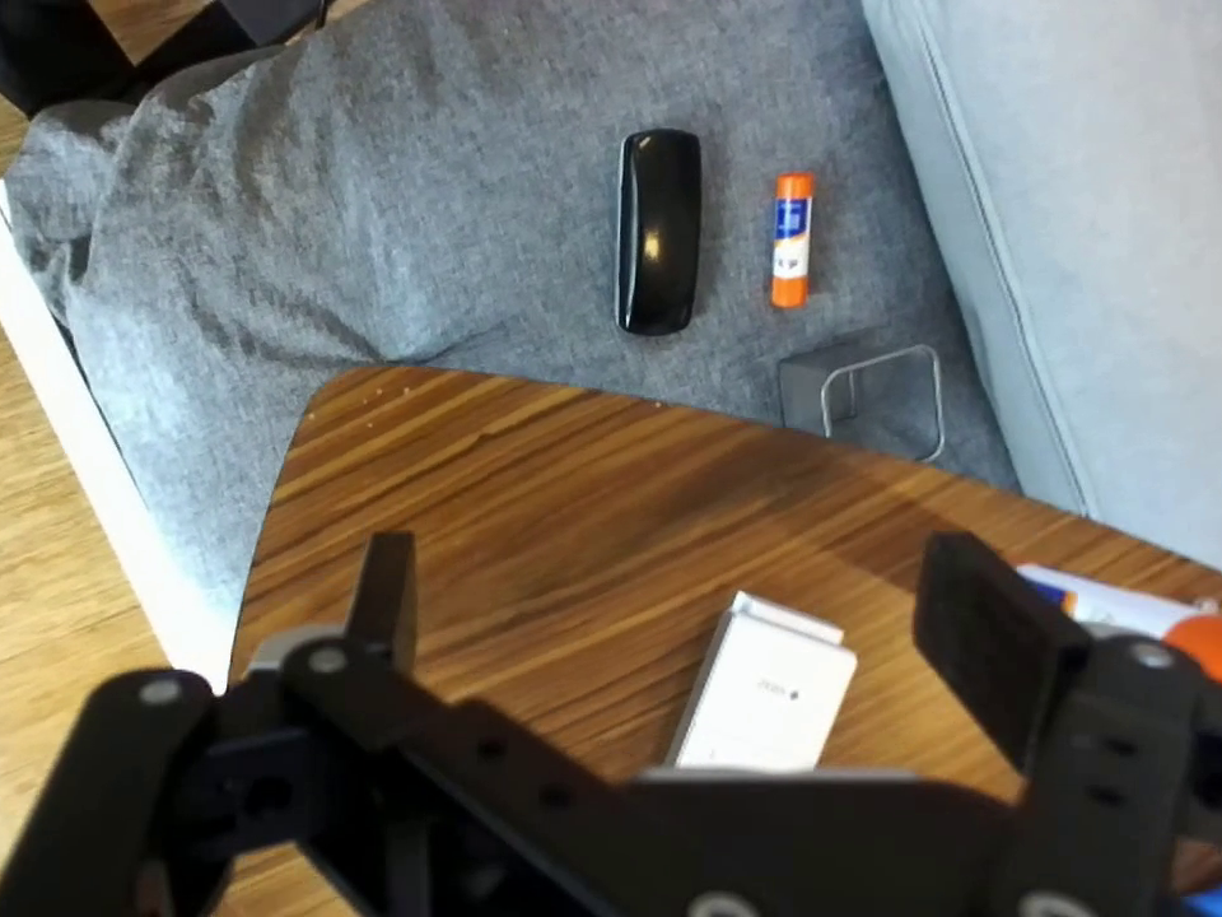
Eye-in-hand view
- Width across the black case at (x=660, y=229), please. Give it in millimeters.
- 64 mm
- What's the span of the black case at (x=660, y=229) along its longest direction in millimeters?
- 160 mm
- I need to know which of the remote control at (x=774, y=693) and the black case at (x=660, y=229) is farther from the camera.
- the black case
- Not the pixel distance, the real one: how far is the remote control at (x=774, y=693) from the black case at (x=660, y=229) in millimeters?
- 511 mm
